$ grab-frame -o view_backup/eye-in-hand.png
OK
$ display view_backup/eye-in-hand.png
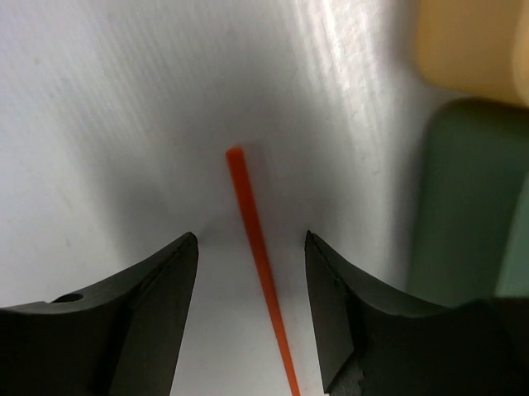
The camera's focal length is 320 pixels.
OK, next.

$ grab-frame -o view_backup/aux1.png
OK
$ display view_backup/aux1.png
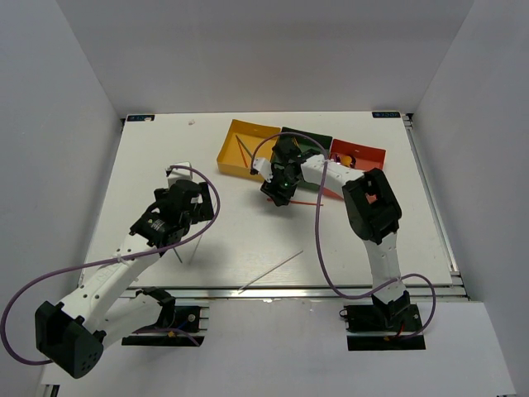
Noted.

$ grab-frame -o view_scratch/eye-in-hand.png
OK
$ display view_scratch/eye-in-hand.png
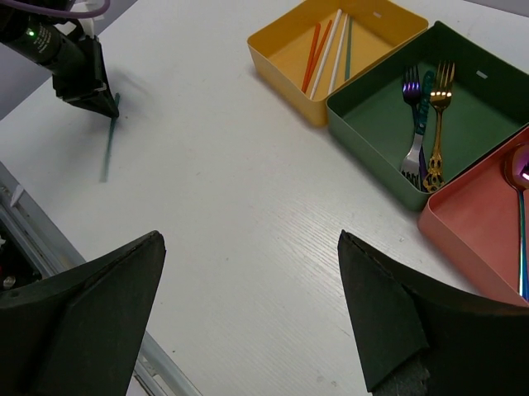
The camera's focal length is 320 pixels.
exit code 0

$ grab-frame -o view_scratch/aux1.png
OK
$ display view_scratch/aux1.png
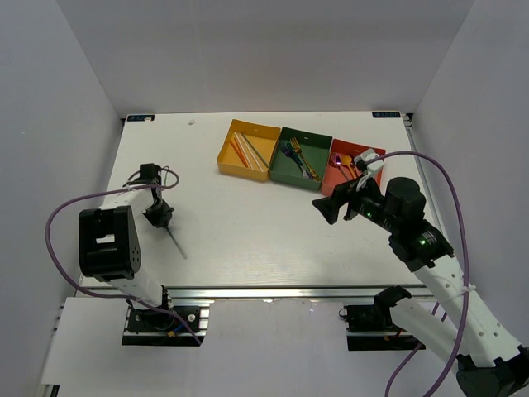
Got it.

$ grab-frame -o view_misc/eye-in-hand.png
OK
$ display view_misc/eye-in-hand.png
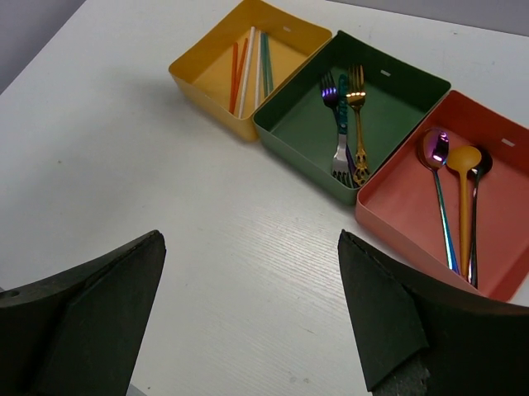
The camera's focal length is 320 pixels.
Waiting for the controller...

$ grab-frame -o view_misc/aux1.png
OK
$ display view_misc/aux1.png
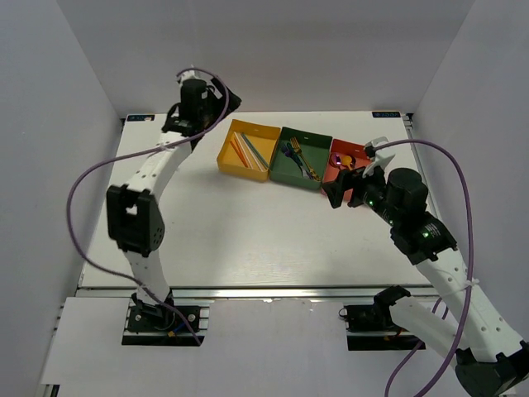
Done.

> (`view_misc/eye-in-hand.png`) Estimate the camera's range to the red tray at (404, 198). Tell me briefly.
425 mm, roughly.
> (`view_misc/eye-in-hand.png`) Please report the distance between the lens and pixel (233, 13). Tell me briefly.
Somewhere near 551 mm.
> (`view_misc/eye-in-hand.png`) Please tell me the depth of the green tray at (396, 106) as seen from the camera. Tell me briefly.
Looks like 484 mm.
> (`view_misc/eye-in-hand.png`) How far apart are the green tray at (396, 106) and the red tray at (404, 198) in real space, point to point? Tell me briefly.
Close to 152 mm.
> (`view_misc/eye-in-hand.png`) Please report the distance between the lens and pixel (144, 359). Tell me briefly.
About 405 mm from the camera.
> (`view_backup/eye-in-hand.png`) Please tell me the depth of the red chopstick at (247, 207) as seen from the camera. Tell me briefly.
144 mm or so.
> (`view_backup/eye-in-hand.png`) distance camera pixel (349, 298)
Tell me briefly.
75 mm, roughly.
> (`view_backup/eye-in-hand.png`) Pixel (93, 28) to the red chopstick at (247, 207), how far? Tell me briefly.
Looks like 89 mm.
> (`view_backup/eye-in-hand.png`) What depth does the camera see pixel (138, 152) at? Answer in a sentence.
It's about 135 mm away.
